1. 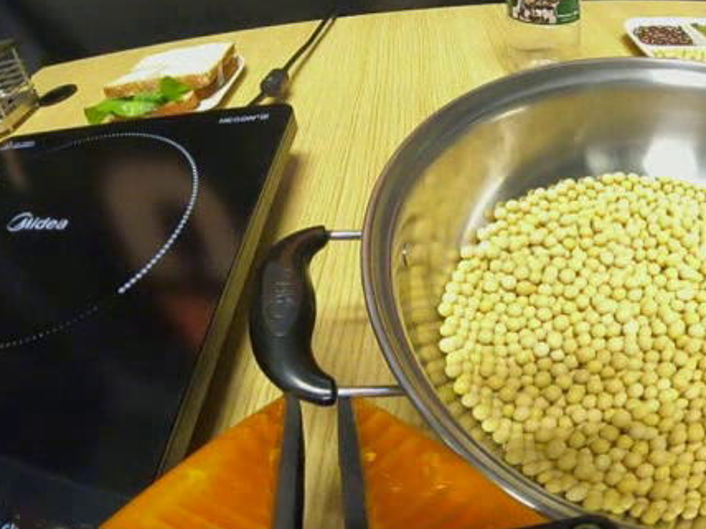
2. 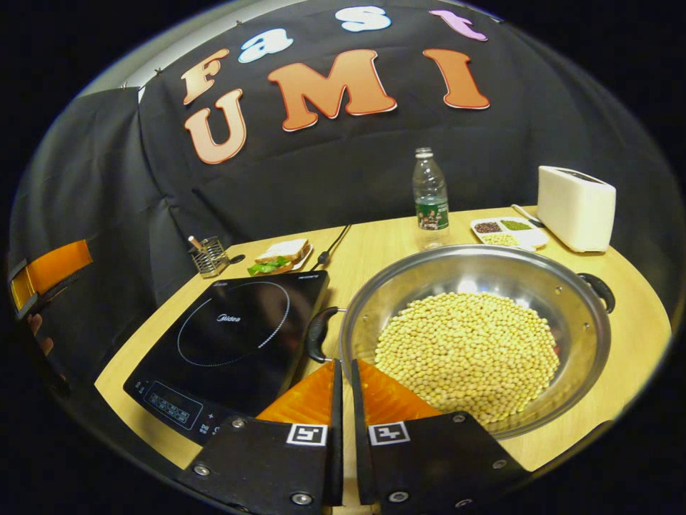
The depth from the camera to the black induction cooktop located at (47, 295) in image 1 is 22 cm.
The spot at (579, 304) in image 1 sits 22 cm from the camera.
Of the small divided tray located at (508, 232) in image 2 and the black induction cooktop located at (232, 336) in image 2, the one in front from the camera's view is the black induction cooktop.
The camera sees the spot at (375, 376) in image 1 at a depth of 23 cm.
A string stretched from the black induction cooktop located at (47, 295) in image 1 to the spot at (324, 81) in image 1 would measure 36 cm.
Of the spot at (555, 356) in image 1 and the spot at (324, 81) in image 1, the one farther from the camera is the spot at (324, 81) in image 1.
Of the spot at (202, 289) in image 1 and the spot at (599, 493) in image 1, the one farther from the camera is the spot at (202, 289) in image 1.
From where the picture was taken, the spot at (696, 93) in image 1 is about 25 cm away.
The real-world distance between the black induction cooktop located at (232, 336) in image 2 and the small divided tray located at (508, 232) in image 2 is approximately 57 cm.
